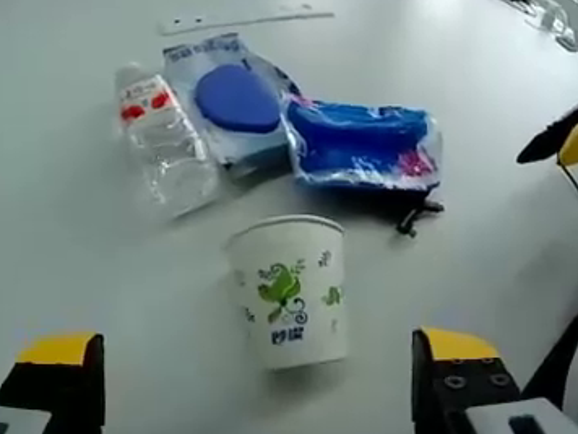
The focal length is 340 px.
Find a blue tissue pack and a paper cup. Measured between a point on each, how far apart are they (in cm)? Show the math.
Blue tissue pack: at (348, 147), depth ≈ 26.6 cm
Paper cup: at (286, 260), depth ≈ 17.9 cm
Gap in the image plane ≈ 9.0 cm
Depth gap = 26.6 - 17.9 = 8.7 cm
Distance = √(gap in the image plane² + depth gap²) = √(9.0² + 8.7²) = 12.5 cm
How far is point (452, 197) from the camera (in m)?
0.291
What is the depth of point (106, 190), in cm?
27.1
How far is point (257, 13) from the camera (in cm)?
50.3
